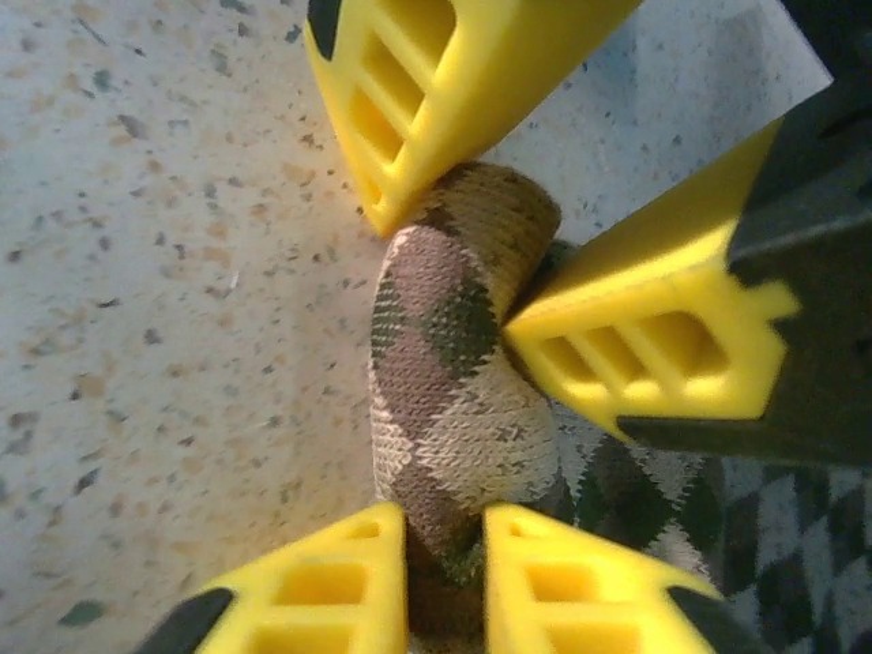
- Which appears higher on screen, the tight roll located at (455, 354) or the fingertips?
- The tight roll located at (455, 354).
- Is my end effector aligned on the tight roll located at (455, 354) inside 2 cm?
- No.
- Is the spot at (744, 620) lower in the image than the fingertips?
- Yes.
